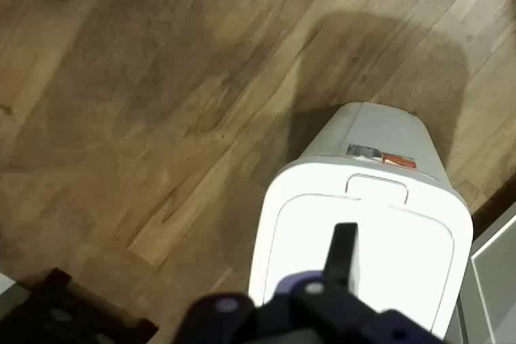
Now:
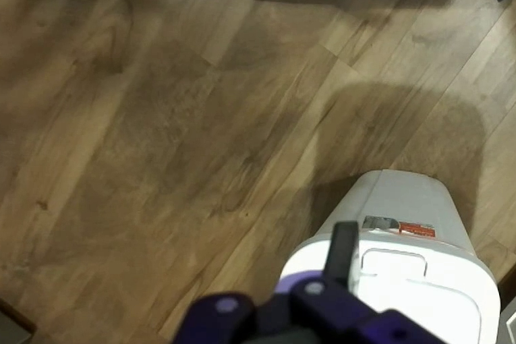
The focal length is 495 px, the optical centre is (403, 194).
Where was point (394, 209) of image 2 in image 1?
[376, 140]
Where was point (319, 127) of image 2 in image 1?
[302, 53]
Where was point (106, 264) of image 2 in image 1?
[75, 176]
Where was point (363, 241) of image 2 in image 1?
[349, 166]
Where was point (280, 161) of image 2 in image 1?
[260, 85]
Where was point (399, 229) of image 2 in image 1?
[382, 158]
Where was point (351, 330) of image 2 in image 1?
on the gripper
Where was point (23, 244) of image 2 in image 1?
out of view
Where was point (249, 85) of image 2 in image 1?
[231, 1]
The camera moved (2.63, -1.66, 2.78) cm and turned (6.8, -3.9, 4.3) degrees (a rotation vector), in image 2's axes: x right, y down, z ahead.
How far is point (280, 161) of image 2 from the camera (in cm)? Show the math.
In image 1: (260, 85)
Lens distortion: small
Corrected for the turn = (260, 85) rotated by (-6.8, 3.9, -4.3) degrees = (293, 156)
Parallax in x = 293 - 280 = 13 px
Pixels from centre = 293 - 403 = -110 px
Depth = (focal length · move right - pixels from centre · move ahead) / parallax = (495 · 2.63 - (-110) · 2.78) / 13 = (1301.85 - (-305.8)) / 13 = 1607.65 / 13 = 123.7 cm
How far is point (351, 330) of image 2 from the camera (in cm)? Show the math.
In image 1: it moves with the camera, so can't triangulate
Depth ≈ 9.4 cm
